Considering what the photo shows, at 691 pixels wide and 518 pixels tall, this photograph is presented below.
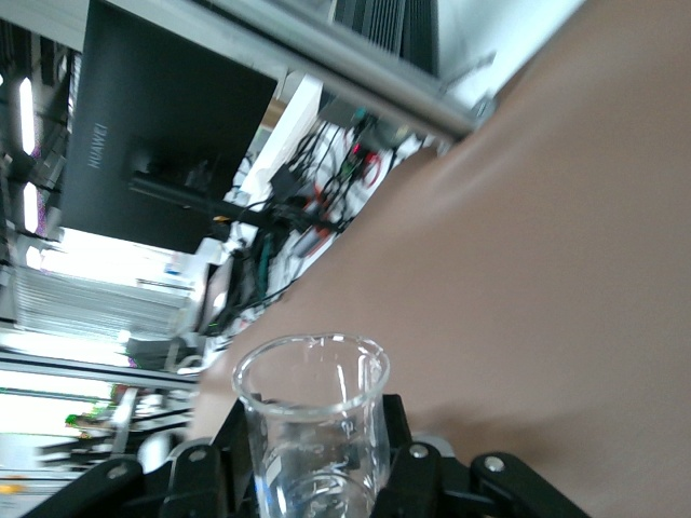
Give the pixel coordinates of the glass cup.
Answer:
[313, 414]

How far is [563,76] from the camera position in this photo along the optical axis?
1.179 feet

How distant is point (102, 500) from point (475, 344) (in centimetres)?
32.2

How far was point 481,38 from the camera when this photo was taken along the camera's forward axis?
50.3 centimetres

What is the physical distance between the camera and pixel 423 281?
45.5cm

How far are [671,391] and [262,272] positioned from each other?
0.815 m

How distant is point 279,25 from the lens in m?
0.333

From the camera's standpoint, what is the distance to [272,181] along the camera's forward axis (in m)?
0.957

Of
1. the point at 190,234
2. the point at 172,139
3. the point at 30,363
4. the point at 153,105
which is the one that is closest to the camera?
the point at 153,105

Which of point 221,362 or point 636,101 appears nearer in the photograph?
point 636,101

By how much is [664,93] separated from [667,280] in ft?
0.428

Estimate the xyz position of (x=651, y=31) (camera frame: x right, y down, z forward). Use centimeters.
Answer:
(21.9, -16.6, 30.0)

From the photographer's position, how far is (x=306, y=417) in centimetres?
12.7

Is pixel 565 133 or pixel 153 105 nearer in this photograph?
pixel 565 133

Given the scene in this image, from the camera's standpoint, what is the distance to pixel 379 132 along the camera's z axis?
58.1 cm

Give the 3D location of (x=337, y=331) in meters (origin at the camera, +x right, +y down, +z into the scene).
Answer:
(-0.015, 0.102, 0.598)

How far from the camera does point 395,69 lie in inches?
15.21

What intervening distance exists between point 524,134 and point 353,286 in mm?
301
